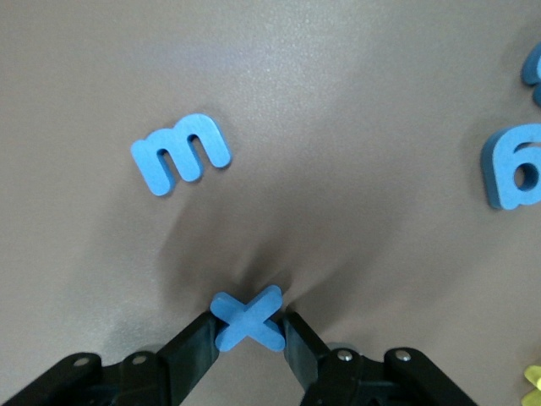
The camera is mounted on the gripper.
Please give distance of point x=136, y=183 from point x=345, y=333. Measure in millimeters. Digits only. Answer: 115
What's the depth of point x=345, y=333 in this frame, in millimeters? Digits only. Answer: 151
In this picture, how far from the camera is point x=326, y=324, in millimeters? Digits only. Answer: 150
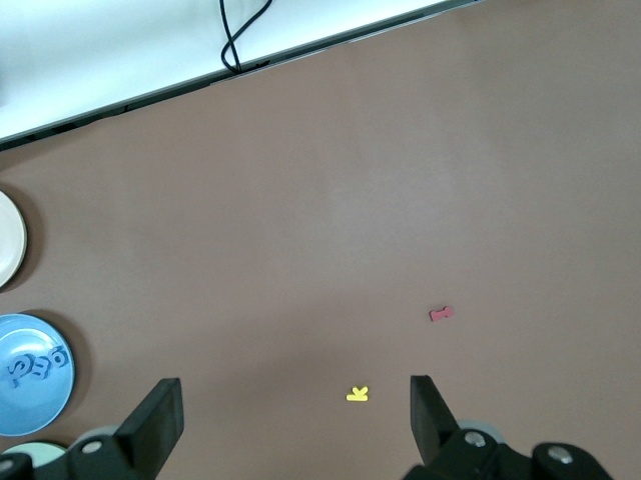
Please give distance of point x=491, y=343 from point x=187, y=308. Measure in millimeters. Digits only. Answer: 496
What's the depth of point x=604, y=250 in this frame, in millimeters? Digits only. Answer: 609
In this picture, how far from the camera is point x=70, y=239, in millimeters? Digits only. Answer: 656
